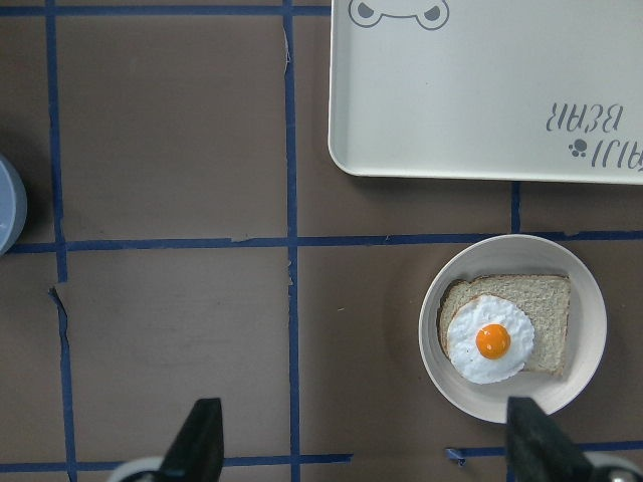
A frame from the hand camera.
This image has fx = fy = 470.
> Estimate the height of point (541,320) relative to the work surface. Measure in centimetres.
It's 1.9 cm up.
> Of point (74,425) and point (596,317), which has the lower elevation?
Point (74,425) is lower.
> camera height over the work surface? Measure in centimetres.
It's 49.7 cm up.
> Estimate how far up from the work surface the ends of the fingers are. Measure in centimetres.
I'd estimate 34.2 cm.
